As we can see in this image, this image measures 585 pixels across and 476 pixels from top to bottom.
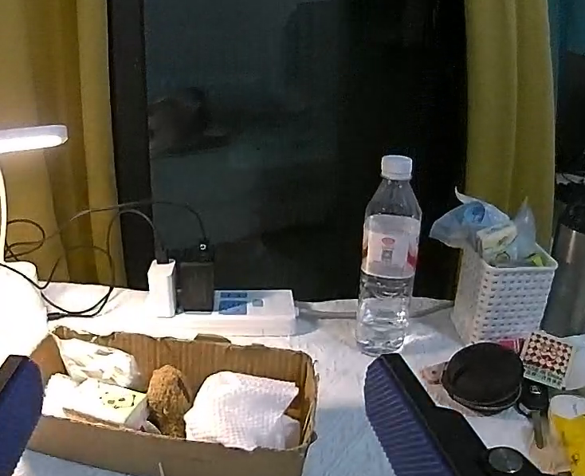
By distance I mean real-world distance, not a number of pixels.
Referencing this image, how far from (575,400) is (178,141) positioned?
0.818 meters

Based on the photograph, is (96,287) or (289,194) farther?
(289,194)

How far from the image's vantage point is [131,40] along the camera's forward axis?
0.824 m

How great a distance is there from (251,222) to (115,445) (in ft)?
2.451

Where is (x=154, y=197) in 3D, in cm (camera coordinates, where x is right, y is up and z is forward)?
(-28.1, 8.3, 96.8)

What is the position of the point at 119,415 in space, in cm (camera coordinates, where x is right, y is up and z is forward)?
(-13.6, -14.6, 36.3)

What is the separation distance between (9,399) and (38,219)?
0.680 metres

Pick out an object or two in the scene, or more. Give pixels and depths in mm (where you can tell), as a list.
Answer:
- water bottle (385,261)
- black pouch (482,378): 457 mm
- white folded cloth (238,408): 366 mm
- steel flask (581,269): 537 mm
- brown sponge (171,393): 395 mm
- shallow cardboard box (210,460): 340 mm

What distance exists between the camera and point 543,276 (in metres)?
0.521

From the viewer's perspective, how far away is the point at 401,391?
11.1 cm

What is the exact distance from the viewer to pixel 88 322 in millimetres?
580

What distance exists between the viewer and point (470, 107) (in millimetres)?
1006

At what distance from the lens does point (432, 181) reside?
1161 millimetres

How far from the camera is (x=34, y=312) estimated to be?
55.4cm

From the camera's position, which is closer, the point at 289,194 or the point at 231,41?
the point at 231,41

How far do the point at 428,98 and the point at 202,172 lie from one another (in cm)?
56.8

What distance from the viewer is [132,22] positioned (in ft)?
2.662

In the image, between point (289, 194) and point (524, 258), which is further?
point (289, 194)
